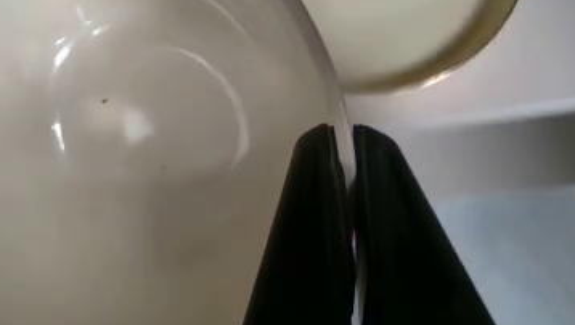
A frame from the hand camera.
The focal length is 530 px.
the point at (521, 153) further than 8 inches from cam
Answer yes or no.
Yes.
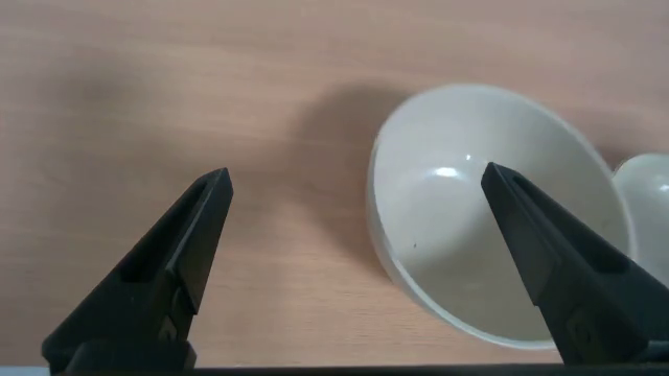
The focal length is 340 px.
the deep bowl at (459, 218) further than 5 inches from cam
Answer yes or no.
Yes.
